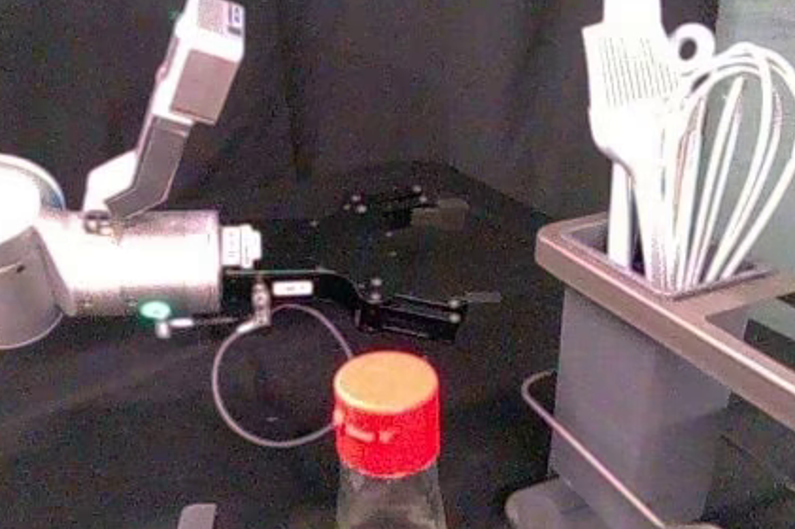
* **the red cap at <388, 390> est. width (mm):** 28
